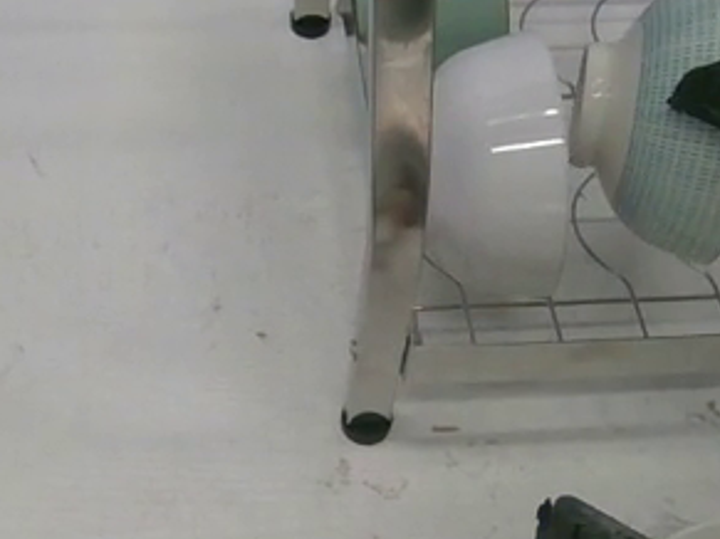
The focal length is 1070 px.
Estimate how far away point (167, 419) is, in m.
0.491
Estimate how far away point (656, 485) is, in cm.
47.4
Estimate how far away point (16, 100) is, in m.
0.590
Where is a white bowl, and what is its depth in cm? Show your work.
Location: (498, 132)
Edges: (497, 40), (497, 297)
Apparent size = 297 - 40 = 257 px
Real size: about 10.2 cm
Depth = focal length * real size / apparent size = 1070 * 10.2 / 257 = 42.5 cm
